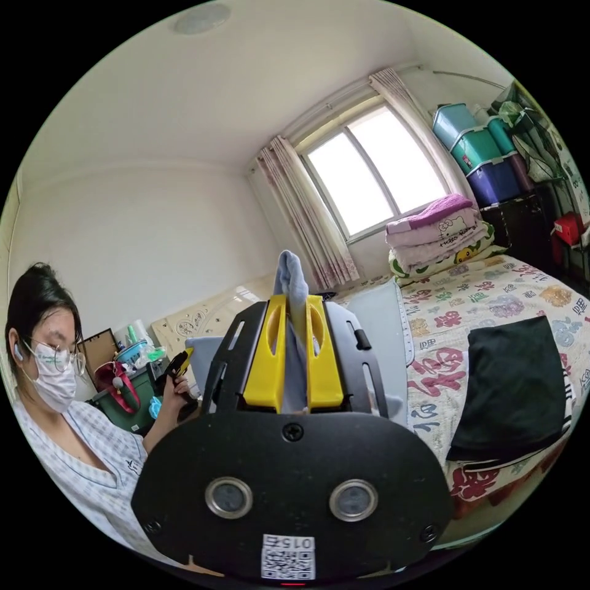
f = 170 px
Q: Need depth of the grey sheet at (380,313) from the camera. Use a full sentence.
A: The grey sheet at (380,313) has a depth from the camera of 1.151 m.
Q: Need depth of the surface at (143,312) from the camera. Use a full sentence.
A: The surface at (143,312) has a depth from the camera of 1.191 m.
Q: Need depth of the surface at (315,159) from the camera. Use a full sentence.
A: The surface at (315,159) has a depth from the camera of 2.223 m.
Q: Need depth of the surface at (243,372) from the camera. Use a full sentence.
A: The surface at (243,372) has a depth from the camera of 0.068 m.
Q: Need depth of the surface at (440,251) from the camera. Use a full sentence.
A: The surface at (440,251) has a depth from the camera of 1.061 m.
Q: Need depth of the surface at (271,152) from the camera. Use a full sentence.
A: The surface at (271,152) has a depth from the camera of 2.200 m.
